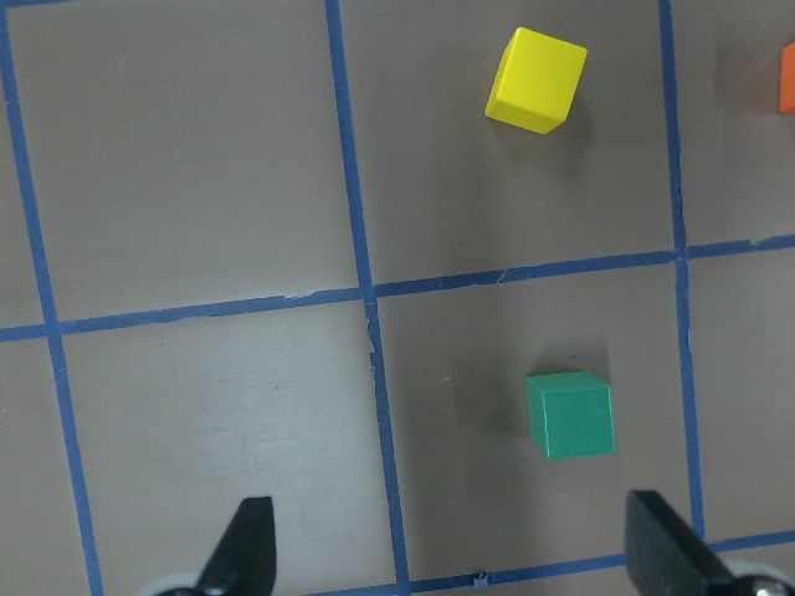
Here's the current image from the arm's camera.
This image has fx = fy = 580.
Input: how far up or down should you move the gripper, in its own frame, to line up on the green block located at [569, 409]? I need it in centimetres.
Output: down by 4.4
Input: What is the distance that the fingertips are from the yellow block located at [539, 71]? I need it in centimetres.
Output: 31.1
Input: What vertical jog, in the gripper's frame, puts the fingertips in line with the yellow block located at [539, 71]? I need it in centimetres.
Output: up by 18.2
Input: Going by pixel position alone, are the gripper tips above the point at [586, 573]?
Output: yes
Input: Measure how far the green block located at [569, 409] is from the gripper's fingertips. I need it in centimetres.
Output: 25.9
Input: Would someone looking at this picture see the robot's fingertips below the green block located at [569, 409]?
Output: yes
